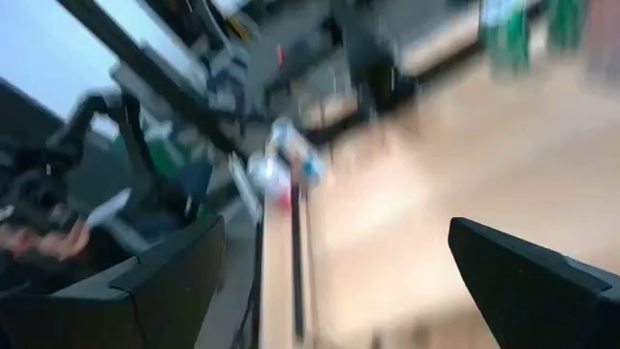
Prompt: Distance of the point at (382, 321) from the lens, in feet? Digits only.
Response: 0.9

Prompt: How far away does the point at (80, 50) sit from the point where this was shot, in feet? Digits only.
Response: 9.1

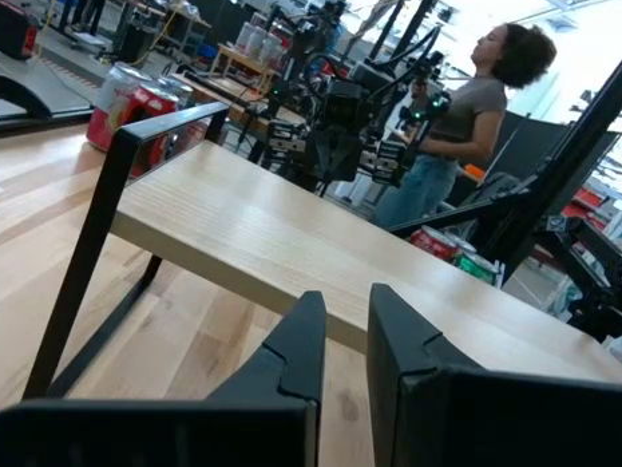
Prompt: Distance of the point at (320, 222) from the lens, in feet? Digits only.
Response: 1.1

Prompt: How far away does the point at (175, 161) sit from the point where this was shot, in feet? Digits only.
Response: 1.0

